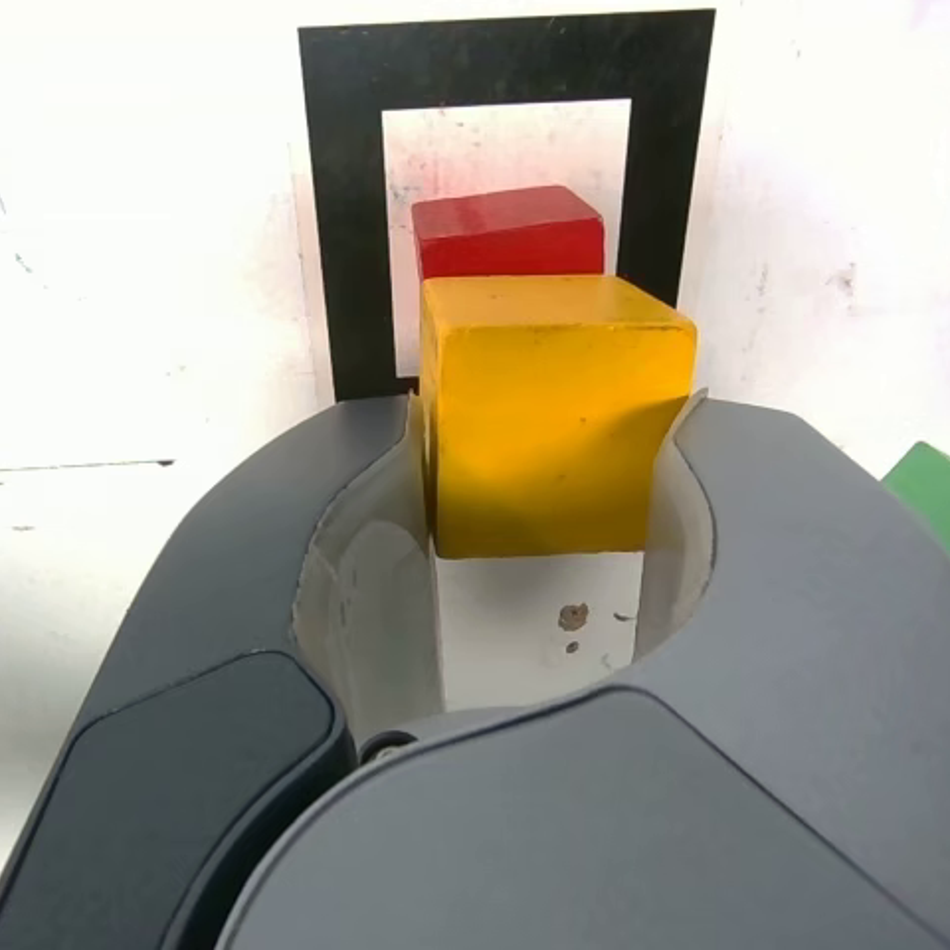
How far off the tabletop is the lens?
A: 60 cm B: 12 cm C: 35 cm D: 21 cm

D

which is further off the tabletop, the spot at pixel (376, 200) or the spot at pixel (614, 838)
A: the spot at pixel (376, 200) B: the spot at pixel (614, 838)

B

